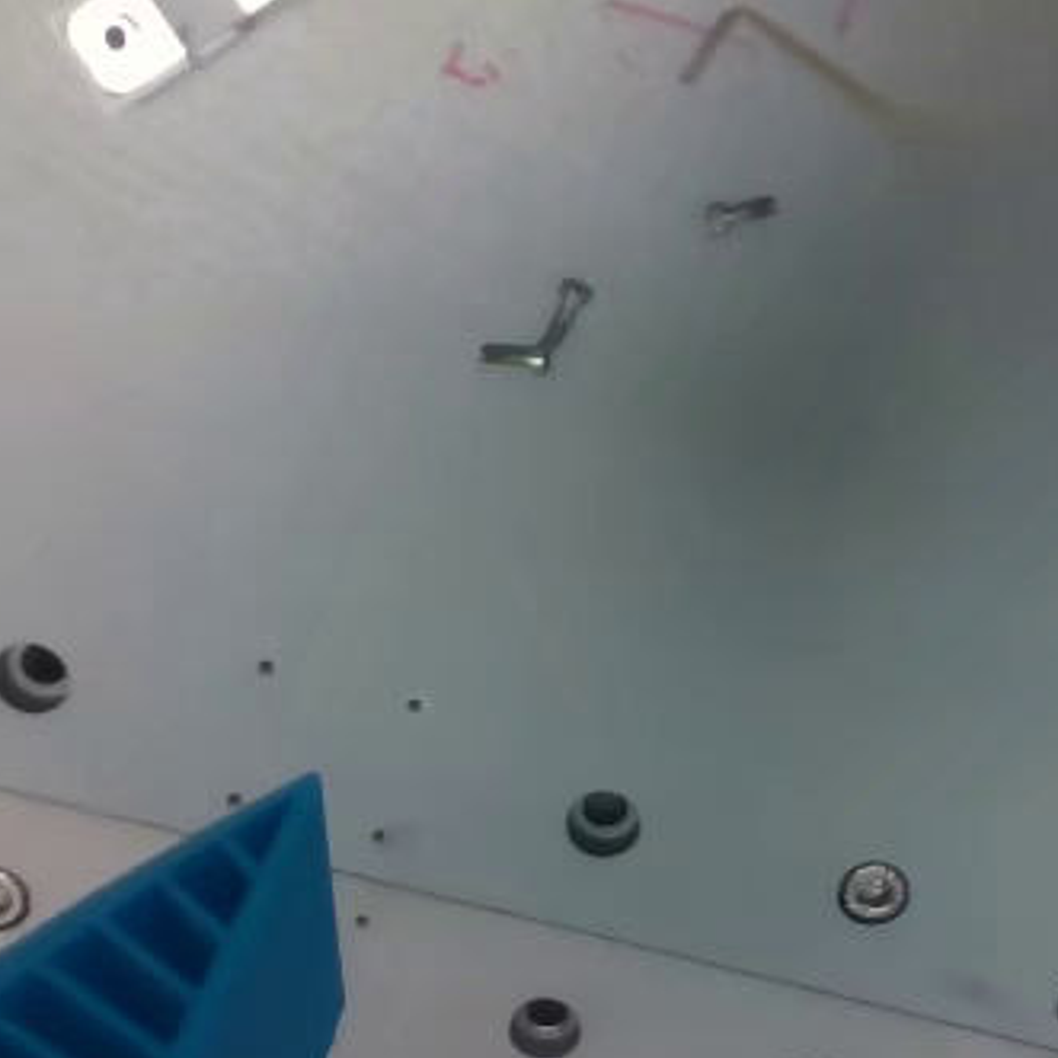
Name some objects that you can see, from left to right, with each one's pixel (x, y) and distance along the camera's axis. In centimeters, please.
1. metal screw: [576, 295], 42.6 cm
2. black rubber grommet: [602, 823], 47.4 cm
3. metal screw: [720, 218], 42.1 cm
4. metal screw: [874, 893], 48.2 cm

